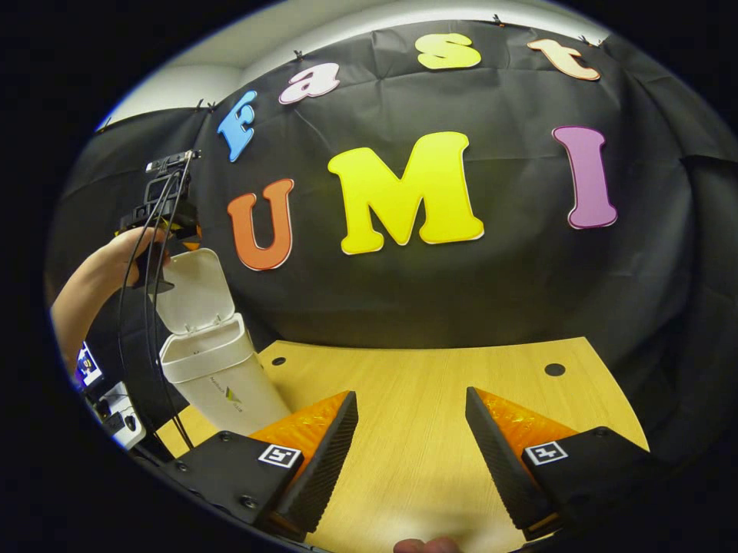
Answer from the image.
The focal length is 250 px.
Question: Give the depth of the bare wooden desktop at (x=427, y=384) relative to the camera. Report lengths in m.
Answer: 0.526m

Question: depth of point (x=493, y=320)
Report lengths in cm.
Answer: 58.2cm

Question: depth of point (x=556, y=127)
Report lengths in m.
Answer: 0.369m

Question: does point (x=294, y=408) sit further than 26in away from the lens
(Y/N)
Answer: N

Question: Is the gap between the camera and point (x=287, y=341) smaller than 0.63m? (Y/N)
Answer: N

